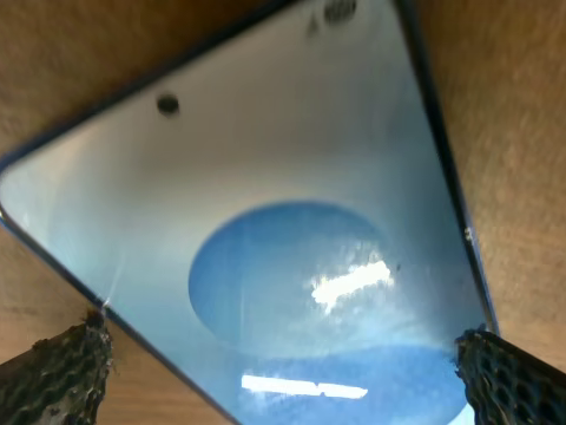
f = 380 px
Prompt: Before grasping the phone, what lateral and vertical alignment move is needed?
A: left by 0.010m, then down by 0.039m
B: left by 0.010m, then up by 0.039m
Response: B

Prompt: I'd like the distance from the camera to the phone.
A: 0.080m
B: 0.146m
Response: A

